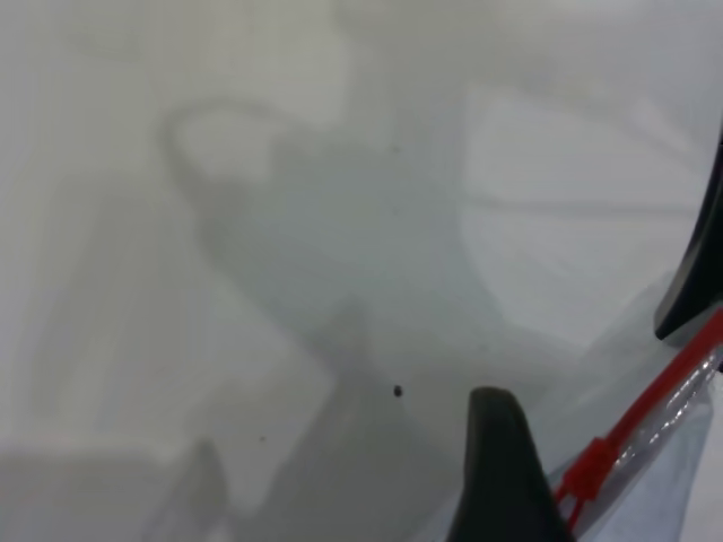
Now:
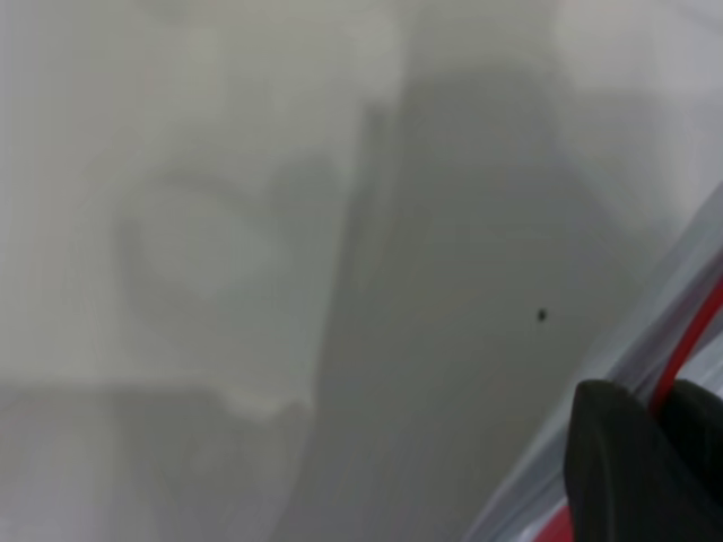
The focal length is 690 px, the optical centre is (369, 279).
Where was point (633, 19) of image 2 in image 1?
[468, 106]
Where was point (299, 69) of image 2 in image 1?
[127, 189]
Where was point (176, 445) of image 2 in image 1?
out of view
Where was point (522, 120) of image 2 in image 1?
[364, 215]
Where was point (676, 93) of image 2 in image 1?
[514, 173]
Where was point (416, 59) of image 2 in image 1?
[252, 166]
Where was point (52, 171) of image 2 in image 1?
out of view
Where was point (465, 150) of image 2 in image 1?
[308, 251]
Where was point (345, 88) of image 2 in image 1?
[177, 203]
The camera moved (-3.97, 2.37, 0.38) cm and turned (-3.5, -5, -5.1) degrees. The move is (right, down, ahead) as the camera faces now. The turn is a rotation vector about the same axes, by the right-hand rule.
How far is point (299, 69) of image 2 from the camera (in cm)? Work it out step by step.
In image 1: (127, 189)
Lens distortion: small
With the camera's turn undone = (127, 189) rotated by (3.5, 5, 5.1) degrees = (201, 130)
Parallax in x = 201 - 299 = -98 px
Pixels from centre = 201 - 369 = -168 px
Depth = (focal length · move right - pixels from centre · move ahead) / parallax = (690 · (-3.97) - (-168) · 0.38) / (-98) = (-2739.3 - (-63.84)) / (-98) = -2675.46 / (-98) = 27.3 cm
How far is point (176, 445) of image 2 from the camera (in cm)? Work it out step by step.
In image 1: out of view, so can't triangulate
Estimated depth ≈ 22.4 cm
